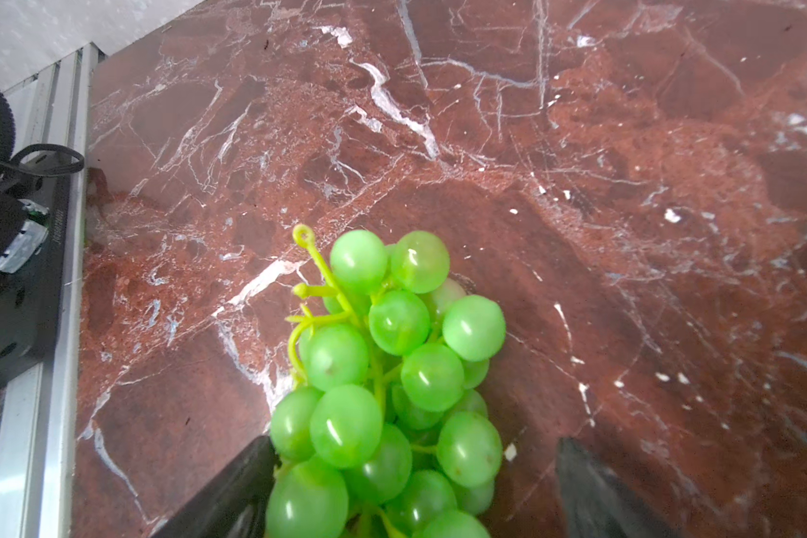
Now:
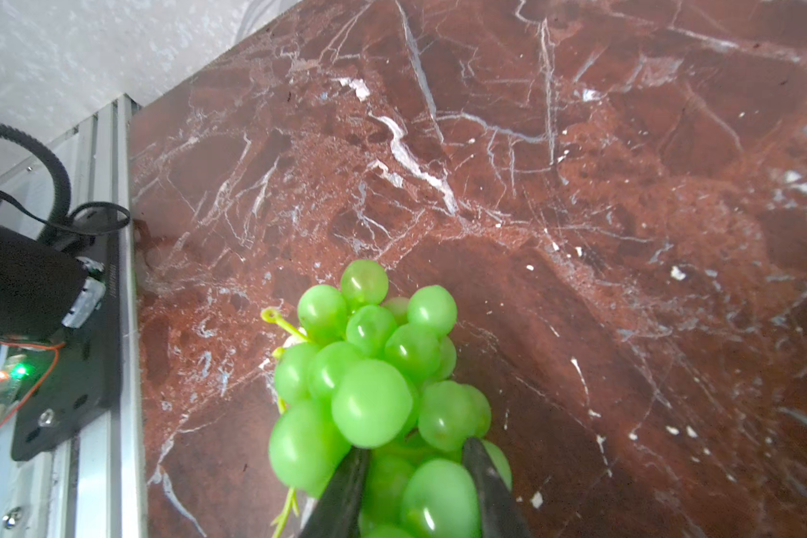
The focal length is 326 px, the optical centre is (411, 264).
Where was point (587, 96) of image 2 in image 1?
[581, 42]
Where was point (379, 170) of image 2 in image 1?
[357, 115]
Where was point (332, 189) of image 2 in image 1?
[305, 134]
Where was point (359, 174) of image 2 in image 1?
[336, 120]
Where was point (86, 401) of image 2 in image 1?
[13, 350]
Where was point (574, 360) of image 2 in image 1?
[557, 305]
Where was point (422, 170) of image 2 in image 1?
[403, 115]
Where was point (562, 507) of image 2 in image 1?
[538, 460]
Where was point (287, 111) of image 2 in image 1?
[263, 58]
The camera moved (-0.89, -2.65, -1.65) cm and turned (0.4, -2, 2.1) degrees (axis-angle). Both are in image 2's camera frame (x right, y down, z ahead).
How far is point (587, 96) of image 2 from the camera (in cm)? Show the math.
In image 1: (581, 42)
Lens distortion: small, but non-square pixels can throw off triangulation
Estimated depth ≈ 21.3 cm
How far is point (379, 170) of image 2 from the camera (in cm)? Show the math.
In image 1: (357, 115)
Lens distortion: small, but non-square pixels can throw off triangulation
Estimated depth ≈ 23.8 cm
